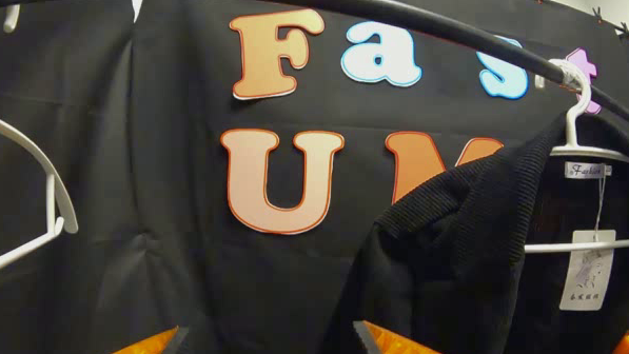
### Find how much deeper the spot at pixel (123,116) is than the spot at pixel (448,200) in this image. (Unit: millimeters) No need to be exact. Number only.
648

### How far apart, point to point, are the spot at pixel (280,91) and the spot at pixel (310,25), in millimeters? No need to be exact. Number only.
287

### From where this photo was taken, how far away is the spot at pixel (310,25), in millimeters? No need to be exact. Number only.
1011

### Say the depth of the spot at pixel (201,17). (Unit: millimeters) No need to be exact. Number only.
1013

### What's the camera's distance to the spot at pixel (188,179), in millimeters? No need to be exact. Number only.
1024

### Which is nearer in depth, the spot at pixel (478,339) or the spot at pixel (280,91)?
spot at pixel (478,339)

